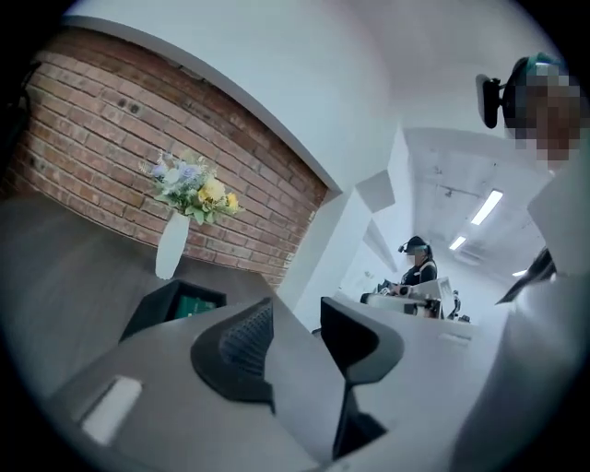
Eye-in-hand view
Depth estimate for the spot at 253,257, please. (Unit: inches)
roughly 28.6 in
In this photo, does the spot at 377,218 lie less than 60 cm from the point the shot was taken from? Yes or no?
no
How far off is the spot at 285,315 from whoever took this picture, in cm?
roughly 50.1 cm
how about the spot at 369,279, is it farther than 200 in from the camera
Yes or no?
no
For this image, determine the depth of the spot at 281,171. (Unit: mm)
roughly 665 mm
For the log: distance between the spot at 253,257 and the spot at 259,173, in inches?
roughly 16.9 in
